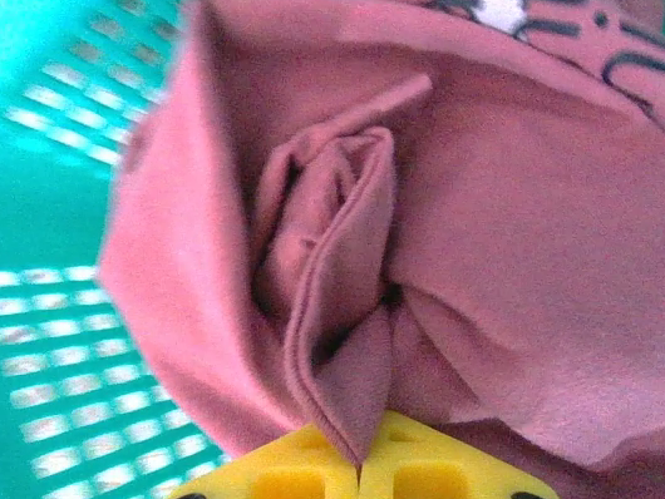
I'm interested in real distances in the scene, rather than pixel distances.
The spot at <579, 265> and the spot at <30, 446> sit about 6 inches from each other.
The spot at <432, 118> is at a depth of 4 inches.
The range from the camera to the spot at <175, 428> is 7 inches.
The vector from the spot at <171, 296> to the spot at <175, 428> has a length of 3 inches.
distance from the spot at <212, 146> to the spot at <432, 118> is roughly 2 inches
Of the spot at <30, 446> and the spot at <33, 295>, the camera is farther from the spot at <33, 295>.
